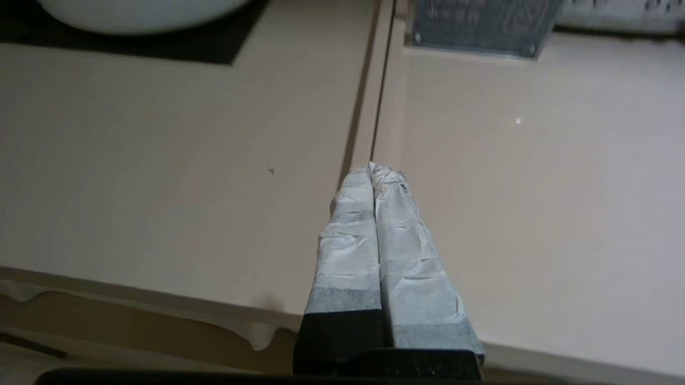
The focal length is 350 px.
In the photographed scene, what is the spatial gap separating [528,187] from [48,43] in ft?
1.778

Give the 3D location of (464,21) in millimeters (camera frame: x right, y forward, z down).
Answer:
(130, 370, -185)

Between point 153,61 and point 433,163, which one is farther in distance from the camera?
point 153,61

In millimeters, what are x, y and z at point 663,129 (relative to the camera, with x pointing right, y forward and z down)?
(306, 329, -62)

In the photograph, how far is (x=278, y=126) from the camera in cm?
32.9

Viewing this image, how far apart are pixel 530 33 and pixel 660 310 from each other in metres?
0.285

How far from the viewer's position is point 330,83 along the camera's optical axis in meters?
0.370

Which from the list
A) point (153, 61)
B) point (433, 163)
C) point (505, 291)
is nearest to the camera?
point (505, 291)

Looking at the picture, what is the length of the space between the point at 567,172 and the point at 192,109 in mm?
353

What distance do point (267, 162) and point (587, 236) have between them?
0.262m

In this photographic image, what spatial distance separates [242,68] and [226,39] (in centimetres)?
7.0

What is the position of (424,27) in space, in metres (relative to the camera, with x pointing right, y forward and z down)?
(0.090, 0.382, -0.185)

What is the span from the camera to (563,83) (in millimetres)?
372

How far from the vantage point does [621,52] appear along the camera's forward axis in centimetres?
40.7

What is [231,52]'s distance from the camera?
15.98 inches

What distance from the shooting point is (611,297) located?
9.18 inches

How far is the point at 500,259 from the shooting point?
250 mm

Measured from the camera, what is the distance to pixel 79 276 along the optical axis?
0.241 meters

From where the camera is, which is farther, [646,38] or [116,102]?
[646,38]

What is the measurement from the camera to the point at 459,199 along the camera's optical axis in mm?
281

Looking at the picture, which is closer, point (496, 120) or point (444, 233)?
point (444, 233)

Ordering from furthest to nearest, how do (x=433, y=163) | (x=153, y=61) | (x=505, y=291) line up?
(x=153, y=61), (x=433, y=163), (x=505, y=291)

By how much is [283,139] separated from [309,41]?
17.3cm
